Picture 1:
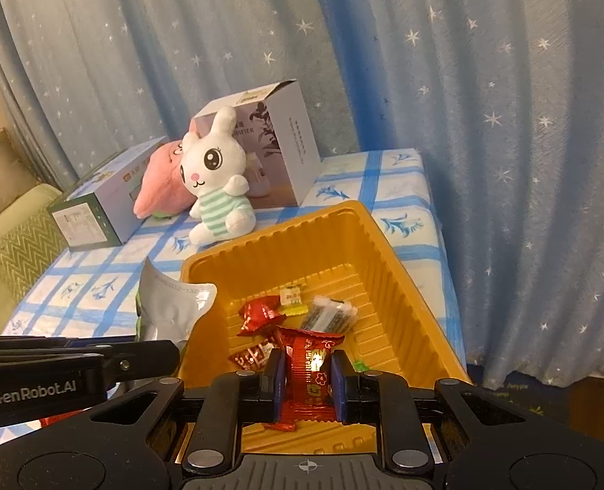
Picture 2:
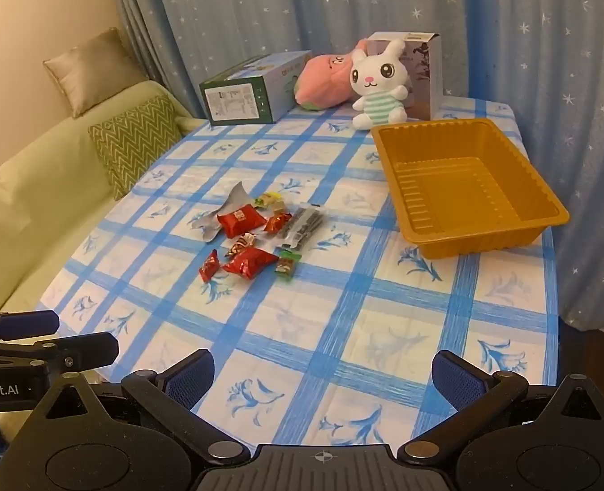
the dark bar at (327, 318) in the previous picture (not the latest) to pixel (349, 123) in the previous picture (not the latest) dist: 46.8 centimeters
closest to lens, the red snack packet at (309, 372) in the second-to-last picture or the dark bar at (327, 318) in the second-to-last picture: the red snack packet
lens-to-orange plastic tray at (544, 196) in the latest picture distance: 34.6 centimeters
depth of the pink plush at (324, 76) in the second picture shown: 71.1 centimeters
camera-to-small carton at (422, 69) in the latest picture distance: 58.7 centimeters
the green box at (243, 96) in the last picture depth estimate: 75.4 centimeters
